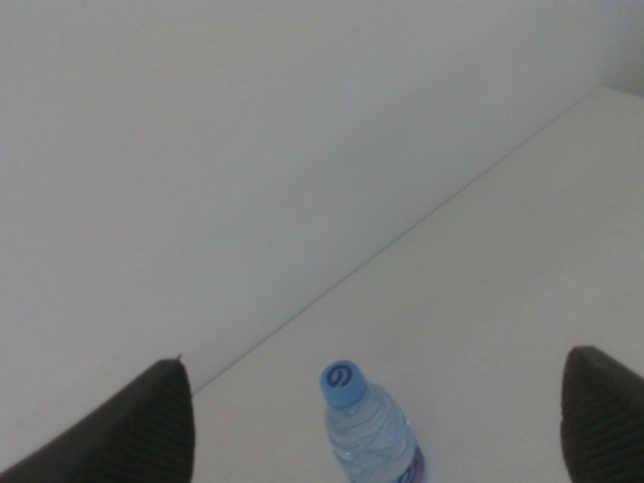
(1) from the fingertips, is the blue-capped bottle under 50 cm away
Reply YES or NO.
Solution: YES
